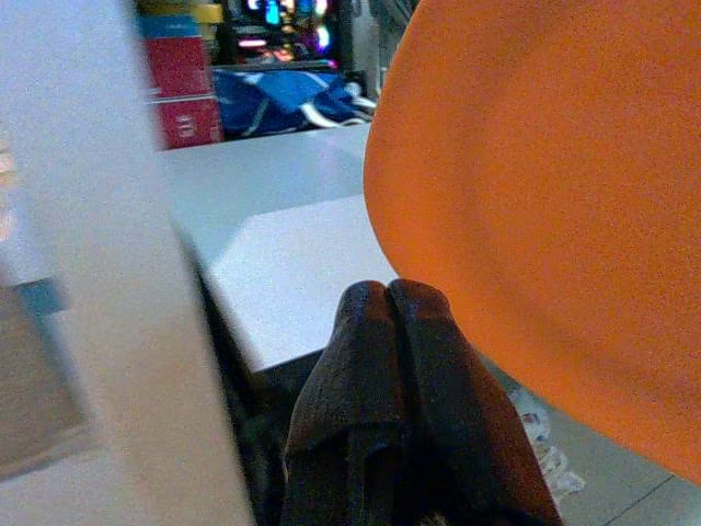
[request] Determine the additional camera distance of the spot at (236, 100) over the spot at (301, 447).
A) 195.1 centimeters B) 89.5 centimeters C) 18.8 centimeters D) 41.0 centimeters
[reply] B) 89.5 centimeters
[request] Estimate how far from the lens the spot at (231, 124) is.
A) 246.8 centimeters B) 97.9 centimeters C) 391.6 centimeters D) 155.5 centimeters
[reply] B) 97.9 centimeters
[request] Relative to the camera, is the spot at (319, 113) farther off than the spot at (326, 435)?
A) Yes B) No
[reply] A) Yes
